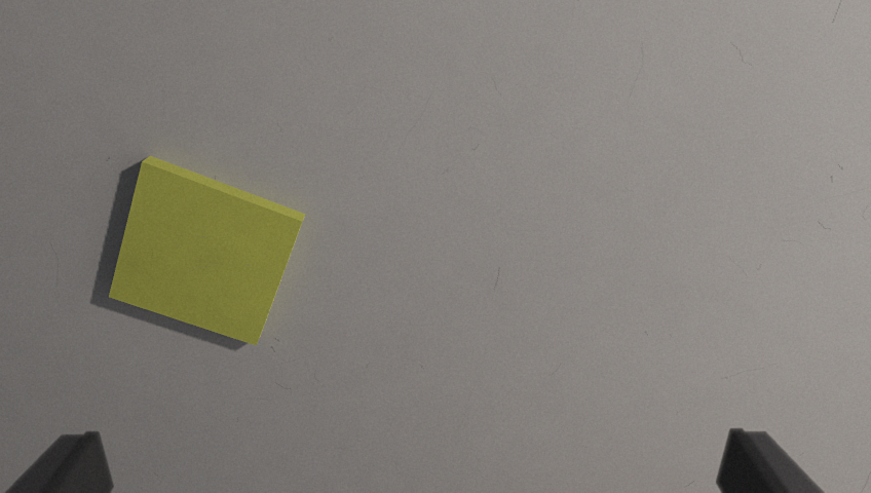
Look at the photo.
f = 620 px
You're looking through the wrist camera. How would you move to aim straight at pixel x=328, y=159 in centimeters? Answer: Roughly 3.9 centimetres to the left and 0.0 centimetres up.
Is the tile at x=203, y=251 right of the gripper or left of it? Answer: From what I can see, left.
How far to the side of the end effector does pixel x=330, y=105 lie in centimeters? Answer: Looks like 3.6 centimetres to the left.
teleop check: sideways distance from claw to pixel x=269, y=204 in centimeters? Answer: Best guess: 6.4 centimetres to the left.
